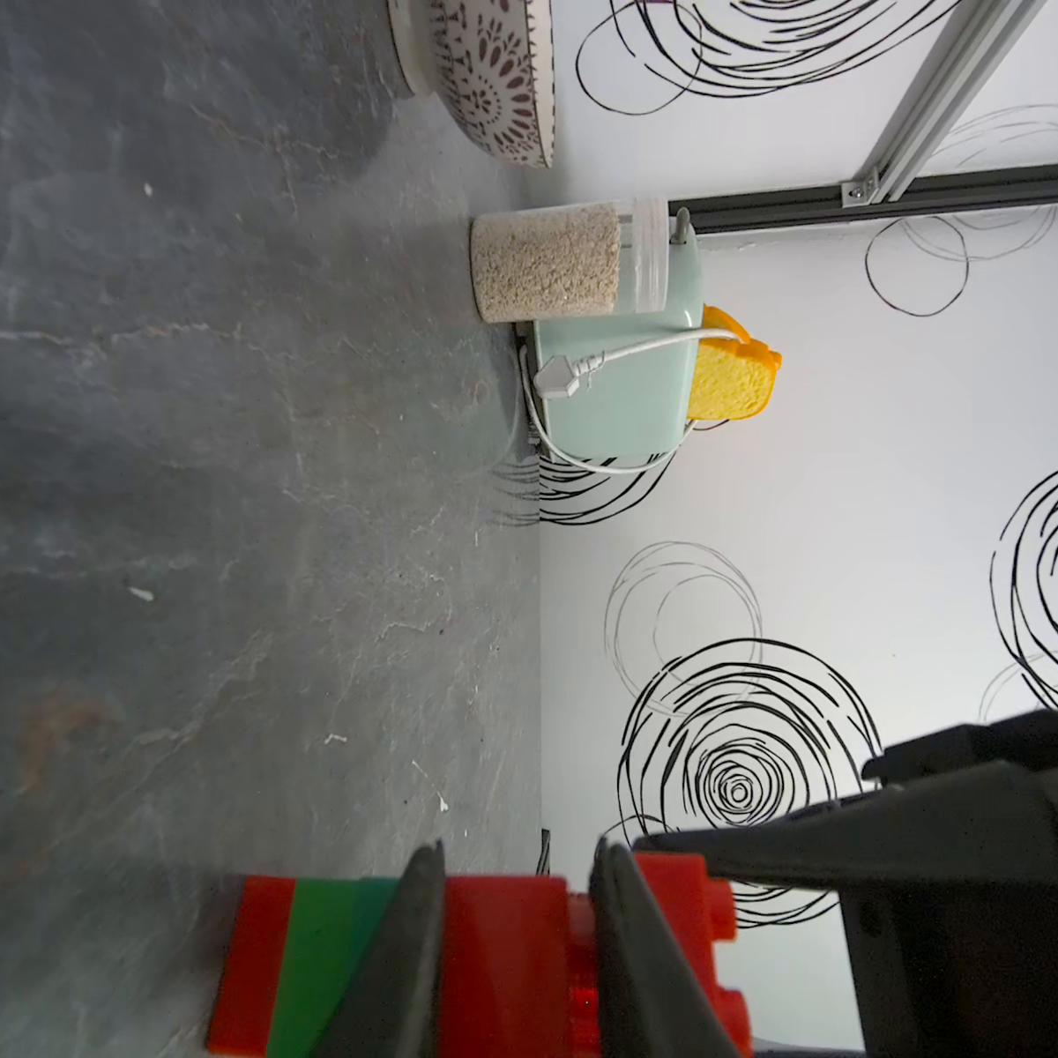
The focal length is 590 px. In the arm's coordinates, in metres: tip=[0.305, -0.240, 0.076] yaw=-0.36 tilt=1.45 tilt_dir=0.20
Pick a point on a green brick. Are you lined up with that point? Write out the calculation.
Green brick: at (331, 952)
Going straight down, the gripper lands at: (516, 869)
Offset right in the picture: about 0.019 m (as if seen from straight overhead; perspective puts the point's pixel left of the landing spot)
Offset up in the picture: about -0.025 m
Picture right, in the arm's axes = (cos(yaw), sin(yaw)) = (cos(-0.36), sin(-0.36)) = (0.936, -0.352)
Picture up, in the arm's axes = (-sin(yaw), cos(yaw)) = (0.352, 0.936)
Move = offset right * picture right + offset up * picture up = 0.019 * (0.936, -0.352) + (-0.025) * (0.352, 0.936) = (0.009, -0.030) m
New position = tip + move = (0.305, -0.240) + (0.009, -0.030) = (0.314, -0.270) m
Distance to move = sqrt(0.009^2 + (-0.030)^2) = 0.031 m
Lined up (within 0.02 m)? 0.031 >= 0.02, so no
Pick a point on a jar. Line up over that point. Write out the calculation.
Jar: at (545, 260)
Going straight down, the gripper lands at: (516, 869)
Offset right in the picture: about 0.252 m
Offset up in the picture: about 0.234 m
Picture right, in the arm's axes = (cos(yaw), sin(yaw)) = (cos(-0.36), sin(-0.36)) = (0.936, -0.352)
Picture up, in the arm's axes = (-sin(yaw), cos(yaw)) = (0.352, 0.936)
Move = offset right * picture right + offset up * picture up = 0.252 * (0.936, -0.352) + 0.234 * (0.352, 0.936) = (0.318, 0.130) m
New position = tip + move = (0.305, -0.240) + (0.318, 0.130) = (0.623, -0.110) m
Distance to move = sqrt(0.318^2 + 0.130^2) = 0.344 m
Lined up already (within 0.02 m)? 0.344 >= 0.02, so no
